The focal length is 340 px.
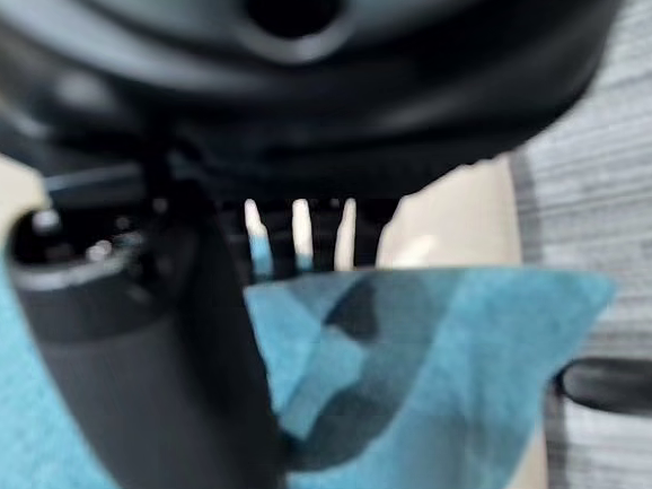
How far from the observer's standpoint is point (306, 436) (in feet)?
0.383

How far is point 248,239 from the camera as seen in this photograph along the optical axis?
0.141 meters

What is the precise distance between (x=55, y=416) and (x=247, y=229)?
0.115 metres

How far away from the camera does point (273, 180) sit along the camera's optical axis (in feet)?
0.212

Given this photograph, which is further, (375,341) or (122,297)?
(375,341)

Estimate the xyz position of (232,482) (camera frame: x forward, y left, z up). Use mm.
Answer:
(71, 20, -52)

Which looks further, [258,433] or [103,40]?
[258,433]

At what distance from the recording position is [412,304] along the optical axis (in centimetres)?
13.9

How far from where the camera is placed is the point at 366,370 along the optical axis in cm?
13.2

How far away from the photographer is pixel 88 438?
6.1 centimetres

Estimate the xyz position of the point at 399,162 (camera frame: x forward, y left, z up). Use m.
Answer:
(0.063, -0.013, 0.015)

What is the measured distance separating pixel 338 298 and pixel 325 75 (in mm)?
104

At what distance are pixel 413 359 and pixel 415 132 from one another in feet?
0.337

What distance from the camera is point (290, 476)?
0.341 ft

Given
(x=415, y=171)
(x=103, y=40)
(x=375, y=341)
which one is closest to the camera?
(x=103, y=40)

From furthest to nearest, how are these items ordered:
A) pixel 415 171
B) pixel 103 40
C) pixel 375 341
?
1. pixel 375 341
2. pixel 415 171
3. pixel 103 40

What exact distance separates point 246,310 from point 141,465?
0.036 meters

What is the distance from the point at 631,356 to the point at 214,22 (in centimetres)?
71.8

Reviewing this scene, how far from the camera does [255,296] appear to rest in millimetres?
138

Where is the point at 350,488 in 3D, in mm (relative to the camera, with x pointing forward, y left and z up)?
(114, -8, -85)

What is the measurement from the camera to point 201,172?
0.061 meters

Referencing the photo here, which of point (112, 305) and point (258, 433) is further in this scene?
point (258, 433)

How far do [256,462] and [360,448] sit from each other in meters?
0.058
